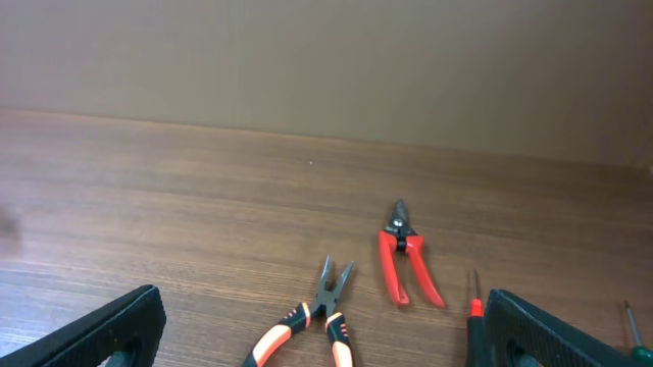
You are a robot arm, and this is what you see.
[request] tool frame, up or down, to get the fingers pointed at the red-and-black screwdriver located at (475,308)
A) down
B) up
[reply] A) down
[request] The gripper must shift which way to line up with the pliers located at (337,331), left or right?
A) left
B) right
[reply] B) right
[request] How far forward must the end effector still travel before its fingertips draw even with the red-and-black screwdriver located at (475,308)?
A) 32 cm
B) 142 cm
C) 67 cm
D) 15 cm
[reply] D) 15 cm
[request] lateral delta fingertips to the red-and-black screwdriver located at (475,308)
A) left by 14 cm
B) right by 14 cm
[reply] B) right by 14 cm
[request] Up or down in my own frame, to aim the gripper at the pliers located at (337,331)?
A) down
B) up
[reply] A) down
